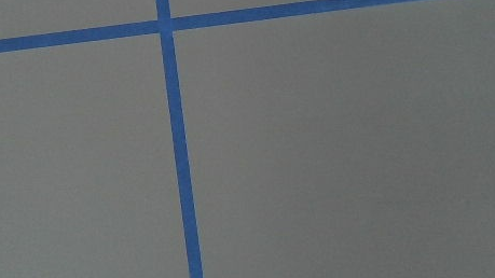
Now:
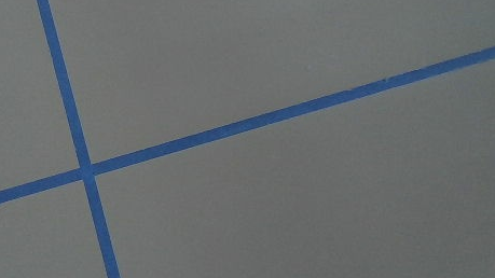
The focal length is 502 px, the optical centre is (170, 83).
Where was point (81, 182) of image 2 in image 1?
[157, 35]
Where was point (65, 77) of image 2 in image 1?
out of view
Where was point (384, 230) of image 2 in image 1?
[478, 138]
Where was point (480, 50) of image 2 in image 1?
out of view
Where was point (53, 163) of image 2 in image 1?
[129, 10]
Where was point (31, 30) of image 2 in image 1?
out of view
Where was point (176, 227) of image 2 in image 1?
[253, 100]
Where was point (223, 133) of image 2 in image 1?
[322, 7]
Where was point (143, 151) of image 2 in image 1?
[230, 13]
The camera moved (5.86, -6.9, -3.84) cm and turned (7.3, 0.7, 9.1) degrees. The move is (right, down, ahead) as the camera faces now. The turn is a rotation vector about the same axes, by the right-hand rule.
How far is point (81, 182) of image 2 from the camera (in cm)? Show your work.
Same point in image 1: (157, 35)
Lens distortion: small
Corrected for the turn = (157, 35) rotated by (-7.3, -0.7, -9.1) degrees = (149, 102)
Shift in y = 102 - 182 = -80 px
Pixels from centre = 102 - 83 = 19 px
Depth = (focal length * move down - pixels from centre * move ahead) / shift = (502 * (-6.9) - 19 * (-3.84)) / (-80) = (-3463.8 - (-72.96)) / (-80) = -3390.84 / (-80) = 42.4 cm
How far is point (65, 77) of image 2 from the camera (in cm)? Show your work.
Same point in image 1: out of view, so can't triangulate
Depth ≈ 43.8 cm
